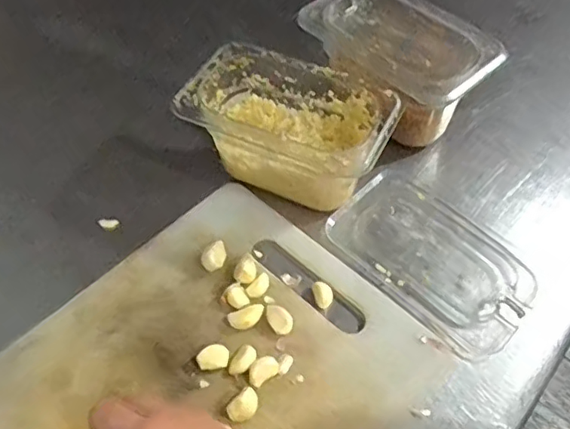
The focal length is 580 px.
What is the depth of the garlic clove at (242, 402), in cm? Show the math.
Edge pixels: (229, 419), (256, 393)
Real span ≈ 2.6 cm
Span in pixels = √((256 − 229)² + (419 − 393)²) = 37 px
Depth = focal length × real span / span in pixels = 580 × 2.6 / 37 = 40.8 cm
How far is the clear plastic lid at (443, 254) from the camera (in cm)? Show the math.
Edge pixels: (355, 194), (516, 330)
Real span ≈ 17.7 cm
Span in pixels = √((516 − 355)² + (330 − 194)²) = 211 px
Depth = focal length × real span / span in pixels = 580 × 17.7 / 211 = 48.7 cm
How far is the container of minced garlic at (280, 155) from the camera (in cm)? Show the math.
Edge pixels: (185, 83), (377, 160)
Real span ≈ 18.0 cm
Span in pixels = √((377 − 185)² + (160 − 83)²) = 207 px
Depth = focal length × real span / span in pixels = 580 × 18.0 / 207 = 50.4 cm
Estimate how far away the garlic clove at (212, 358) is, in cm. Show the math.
Edge pixels: (195, 357), (229, 357)
Real span ≈ 2.5 cm
Span in pixels = 229 − 195 = 34 px
Depth = focal length × real span / span in pixels = 580 × 2.5 / 34 = 42.6 cm
